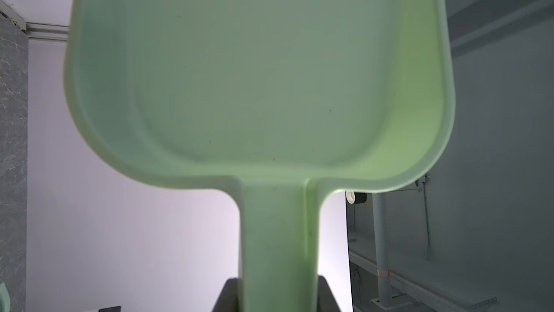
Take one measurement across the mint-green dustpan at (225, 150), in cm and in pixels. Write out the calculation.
Physical span ≈ 11.7 cm
Edges: (93, 150), (443, 150)
Span in pixels = 443 − 93 = 350 px
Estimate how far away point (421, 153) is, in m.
0.094
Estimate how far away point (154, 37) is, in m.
0.109
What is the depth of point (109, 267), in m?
0.696
